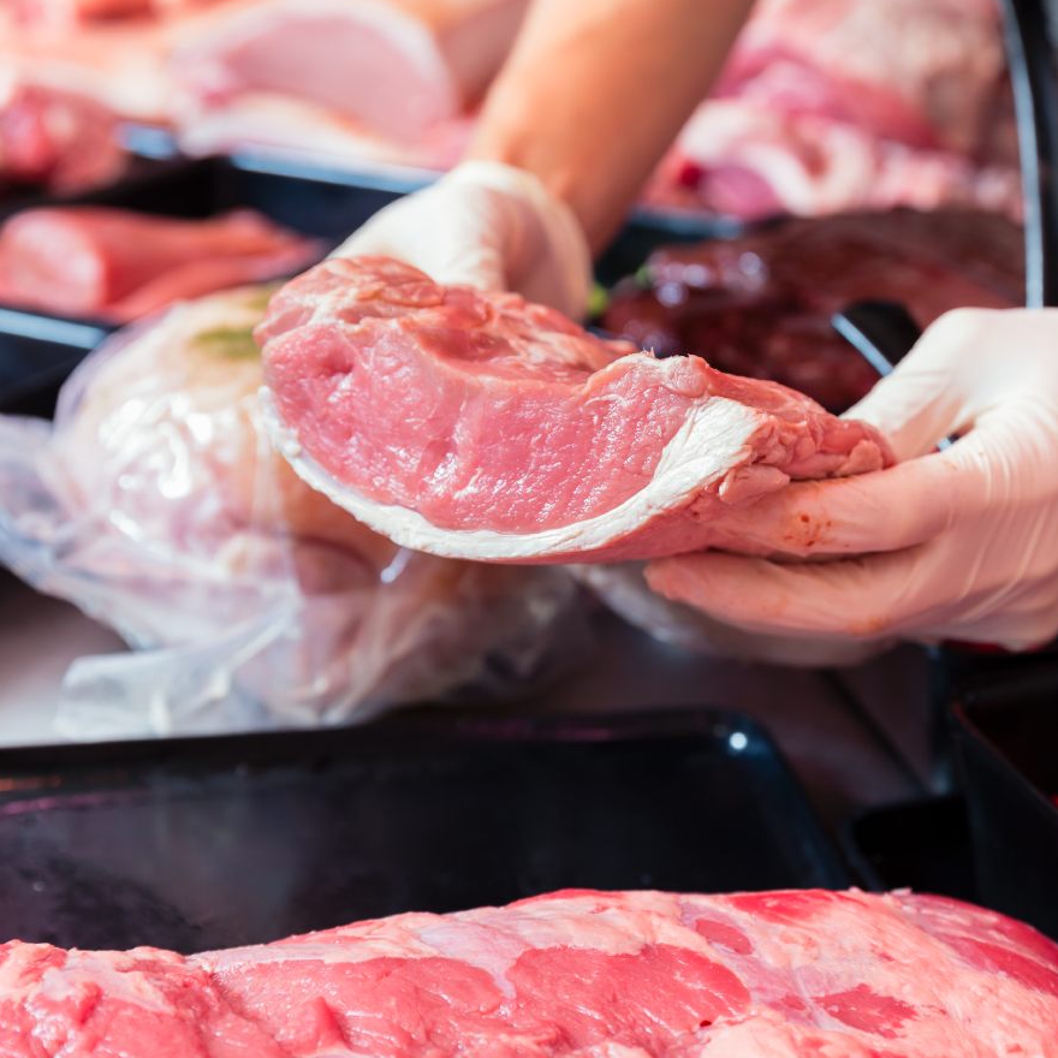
Q1. Depth reading at the white latex glove seen at (x=998, y=481)?
A: 672 millimeters
B: 427 millimeters
A1. A

Q2. What's your best estimate of how long the raw meat cut seen at (x=523, y=425) is?
A: 165 millimeters
B: 292 millimeters
A2. A

Q3. How far off is the raw meat cut seen at (x=523, y=425) from whoever took this picture?
A: 1189 millimeters
B: 2329 millimeters
C: 607 millimeters
D: 4561 millimeters
A3. C

